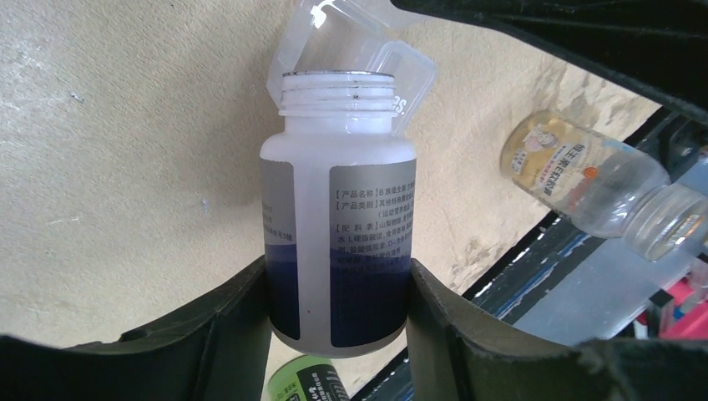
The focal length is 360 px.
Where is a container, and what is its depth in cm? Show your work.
Location: (305, 380)
Opposite edges: (271, 378), (338, 378)
Span in the image = 338 - 271 = 67 px
Actual span ≈ 4.6 cm
Distance from the camera = focal length × actual span / span in the image = 360 × 4.6 / 67 = 24.7 cm
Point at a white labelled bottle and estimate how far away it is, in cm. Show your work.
Location: (596, 180)
Opposite edges: (583, 229), (627, 145)
Span in the image = √((627 - 583)² + (229 - 145)²) = 95 px
Actual span ≈ 4.9 cm
Distance from the camera = focal length × actual span / span in the image = 360 × 4.9 / 95 = 18.6 cm
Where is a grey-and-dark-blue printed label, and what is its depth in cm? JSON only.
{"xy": [372, 190], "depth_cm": 9.9}
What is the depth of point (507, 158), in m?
0.227
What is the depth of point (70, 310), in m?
0.153
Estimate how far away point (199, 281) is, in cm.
17.6
